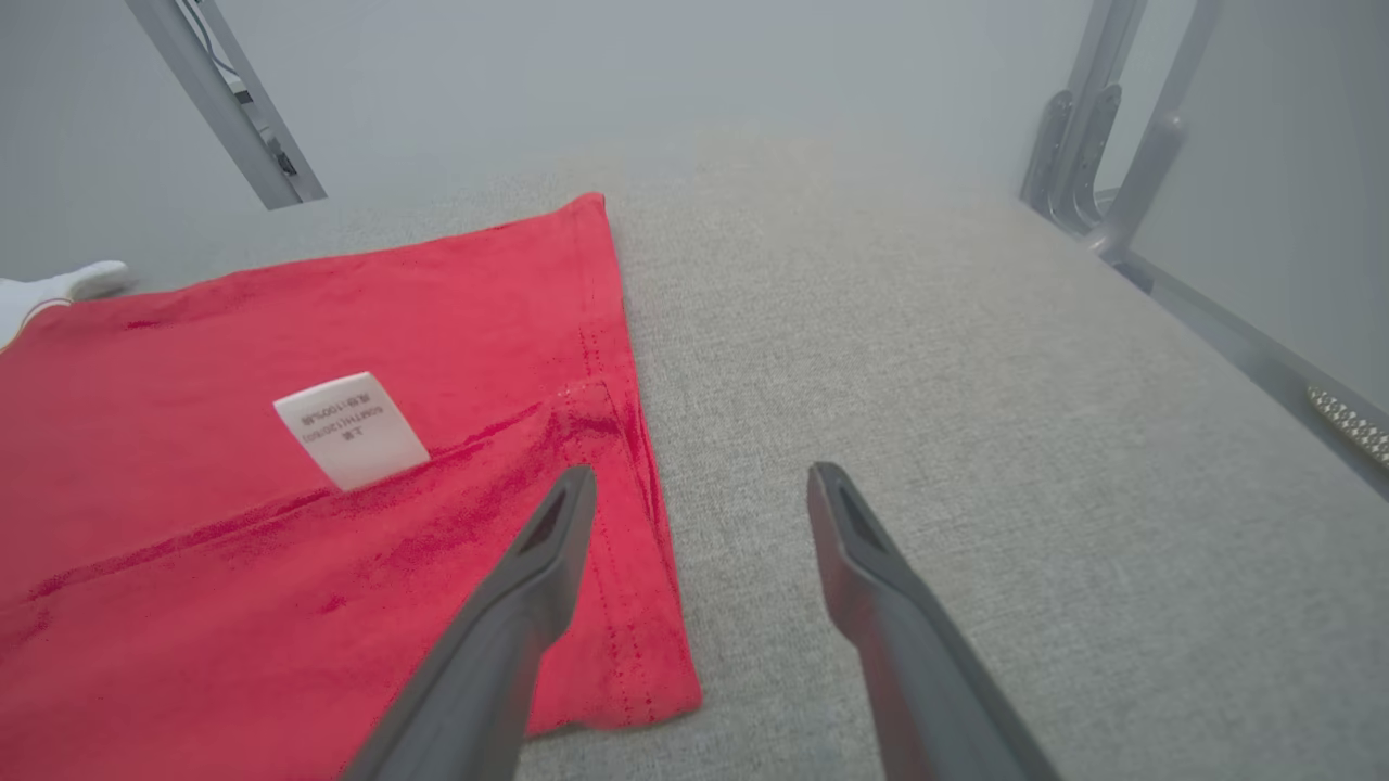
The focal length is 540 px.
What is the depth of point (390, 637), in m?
0.13
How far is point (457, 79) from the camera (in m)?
0.57
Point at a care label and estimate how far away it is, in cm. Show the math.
Location: (349, 430)
Edges: (312, 458), (393, 402)
Span in pixels = √((393 − 312)² + (458 − 402)²) = 98 px
Physical span ≈ 2.6 cm
Depth = focal length × physical span / span in pixels = 540 × 2.6 / 98 = 14.3 cm
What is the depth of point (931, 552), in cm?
14.2
